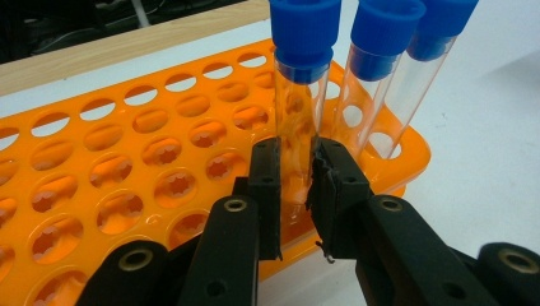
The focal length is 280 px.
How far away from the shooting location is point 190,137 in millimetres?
131

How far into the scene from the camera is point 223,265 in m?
0.053

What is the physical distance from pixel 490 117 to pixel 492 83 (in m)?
0.046

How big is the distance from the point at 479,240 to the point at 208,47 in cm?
25.6

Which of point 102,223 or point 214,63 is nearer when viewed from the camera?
point 102,223

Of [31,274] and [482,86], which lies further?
[482,86]

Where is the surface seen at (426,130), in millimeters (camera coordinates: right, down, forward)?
(112, -16, 195)

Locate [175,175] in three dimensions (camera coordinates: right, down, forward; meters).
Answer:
(-0.040, 0.010, 0.119)

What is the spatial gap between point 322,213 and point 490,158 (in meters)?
0.162

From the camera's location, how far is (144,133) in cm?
13.8

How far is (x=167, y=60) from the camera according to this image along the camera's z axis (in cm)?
25.3

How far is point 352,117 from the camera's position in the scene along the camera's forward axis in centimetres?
9.6

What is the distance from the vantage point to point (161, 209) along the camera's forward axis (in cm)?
10.7

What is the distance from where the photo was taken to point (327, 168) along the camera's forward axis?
0.080 m

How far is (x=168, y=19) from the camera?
1563 millimetres

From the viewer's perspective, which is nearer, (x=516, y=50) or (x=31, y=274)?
(x=31, y=274)

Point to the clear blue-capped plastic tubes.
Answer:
(299, 101)

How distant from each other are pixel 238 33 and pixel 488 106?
0.747ft
